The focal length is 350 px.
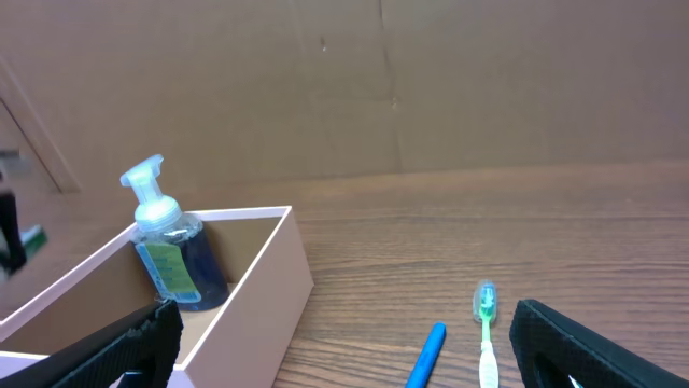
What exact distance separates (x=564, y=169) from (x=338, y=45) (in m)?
0.403

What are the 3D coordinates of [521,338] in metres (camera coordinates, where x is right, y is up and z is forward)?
(0.047, -0.038, 0.090)

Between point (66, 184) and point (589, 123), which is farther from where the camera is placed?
point (66, 184)

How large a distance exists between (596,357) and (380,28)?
54.7cm

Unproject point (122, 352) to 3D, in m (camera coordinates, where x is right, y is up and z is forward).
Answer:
(-0.046, -0.034, 0.073)

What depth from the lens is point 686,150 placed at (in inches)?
19.74

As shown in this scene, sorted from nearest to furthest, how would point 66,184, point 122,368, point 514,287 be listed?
point 122,368 < point 514,287 < point 66,184

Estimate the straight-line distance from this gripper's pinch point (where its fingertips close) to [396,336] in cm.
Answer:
24.4

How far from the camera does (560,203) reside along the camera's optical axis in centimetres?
45.6

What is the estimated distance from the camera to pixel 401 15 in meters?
0.517

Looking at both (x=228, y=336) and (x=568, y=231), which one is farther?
(x=568, y=231)

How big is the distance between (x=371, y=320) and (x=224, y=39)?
0.522 metres

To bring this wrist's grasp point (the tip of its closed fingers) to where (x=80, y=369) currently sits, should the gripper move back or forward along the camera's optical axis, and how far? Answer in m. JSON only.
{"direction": "back", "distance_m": 0.033}

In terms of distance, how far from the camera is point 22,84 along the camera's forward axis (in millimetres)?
757

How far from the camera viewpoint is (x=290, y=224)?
34.9 centimetres

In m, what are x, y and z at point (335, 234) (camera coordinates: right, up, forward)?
(-0.008, -0.058, 0.487)

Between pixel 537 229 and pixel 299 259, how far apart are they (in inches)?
11.18

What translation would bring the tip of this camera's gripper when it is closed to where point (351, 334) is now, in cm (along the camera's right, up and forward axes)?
(1.0, -9.8, 23.1)

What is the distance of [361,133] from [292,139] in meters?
0.133

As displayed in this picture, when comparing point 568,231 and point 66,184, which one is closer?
point 568,231

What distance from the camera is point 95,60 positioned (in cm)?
68.3

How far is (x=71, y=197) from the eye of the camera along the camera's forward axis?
2.809 feet

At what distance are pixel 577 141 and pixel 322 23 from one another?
1.434ft

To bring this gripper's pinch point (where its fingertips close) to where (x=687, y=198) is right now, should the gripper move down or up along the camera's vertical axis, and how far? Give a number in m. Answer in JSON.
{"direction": "up", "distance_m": 0.027}

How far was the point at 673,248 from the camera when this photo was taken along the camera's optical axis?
0.347 m

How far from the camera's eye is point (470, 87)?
1.765 ft

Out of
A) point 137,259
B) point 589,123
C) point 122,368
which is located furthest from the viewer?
point 589,123
